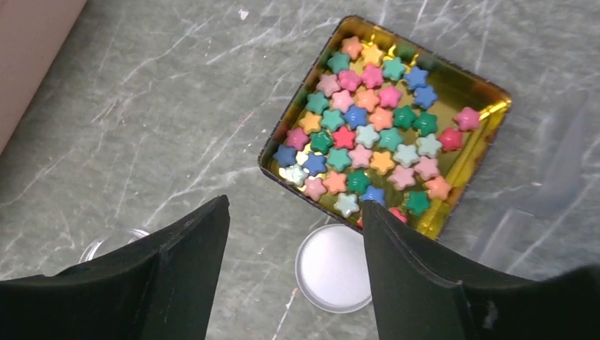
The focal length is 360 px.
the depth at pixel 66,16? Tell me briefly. It's about 398 mm away.
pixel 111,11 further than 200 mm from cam yep
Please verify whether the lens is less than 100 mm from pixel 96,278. yep
